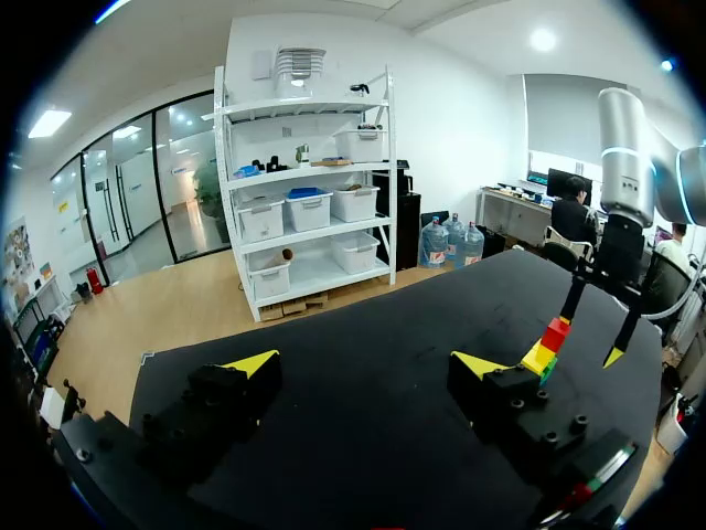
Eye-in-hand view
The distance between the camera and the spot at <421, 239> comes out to 2.1 metres.
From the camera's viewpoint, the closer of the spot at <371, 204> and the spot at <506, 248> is the spot at <371, 204>.
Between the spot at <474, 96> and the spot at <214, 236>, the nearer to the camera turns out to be the spot at <474, 96>.
